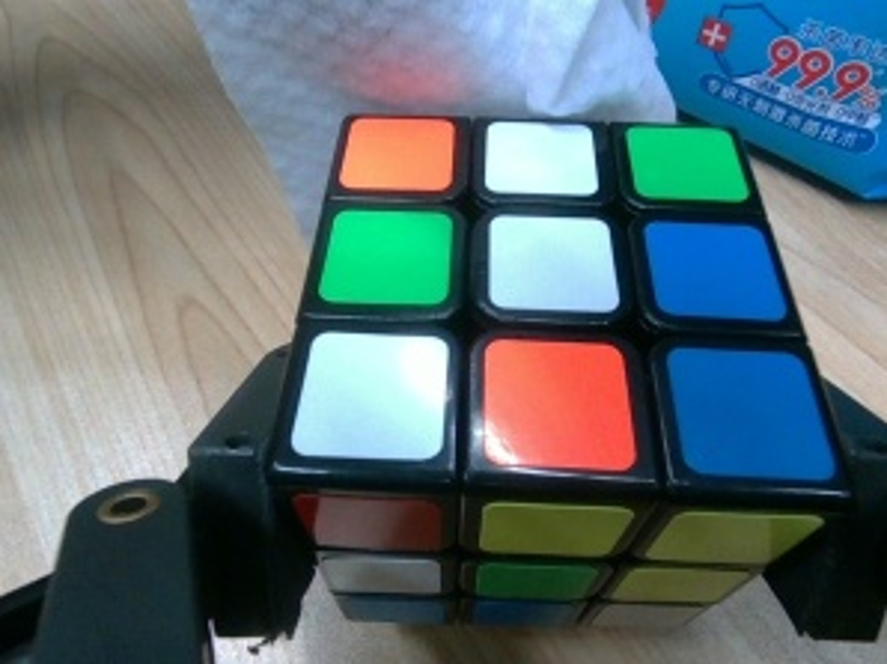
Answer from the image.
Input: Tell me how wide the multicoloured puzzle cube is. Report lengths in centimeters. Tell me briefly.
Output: 5.0 centimeters or so.
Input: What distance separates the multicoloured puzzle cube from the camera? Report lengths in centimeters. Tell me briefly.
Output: I'd say 5.5 centimeters.
